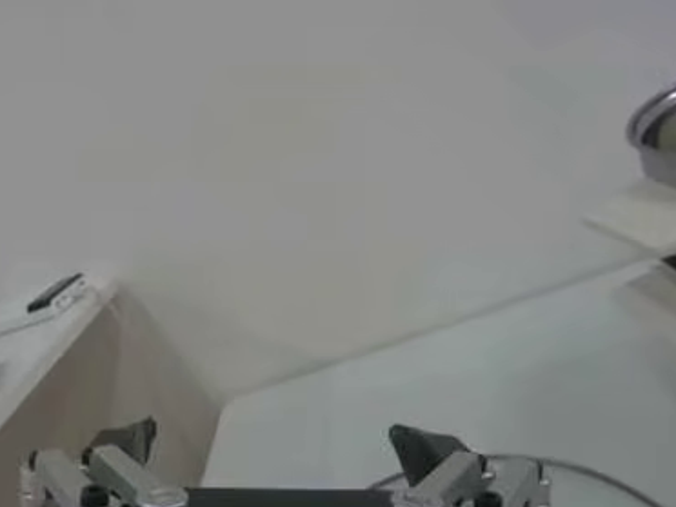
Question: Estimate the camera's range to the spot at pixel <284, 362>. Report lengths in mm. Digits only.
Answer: 736

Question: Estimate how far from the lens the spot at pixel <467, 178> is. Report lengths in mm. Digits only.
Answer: 677

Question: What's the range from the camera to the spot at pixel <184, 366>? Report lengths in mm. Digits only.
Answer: 739

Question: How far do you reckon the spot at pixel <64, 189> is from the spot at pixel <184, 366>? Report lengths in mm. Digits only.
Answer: 263

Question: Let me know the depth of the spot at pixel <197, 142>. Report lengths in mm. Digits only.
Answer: 666

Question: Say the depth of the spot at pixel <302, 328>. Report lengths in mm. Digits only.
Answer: 724

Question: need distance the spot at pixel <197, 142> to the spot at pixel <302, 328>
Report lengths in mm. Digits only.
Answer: 251

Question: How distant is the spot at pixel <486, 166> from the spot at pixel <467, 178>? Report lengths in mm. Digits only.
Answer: 22

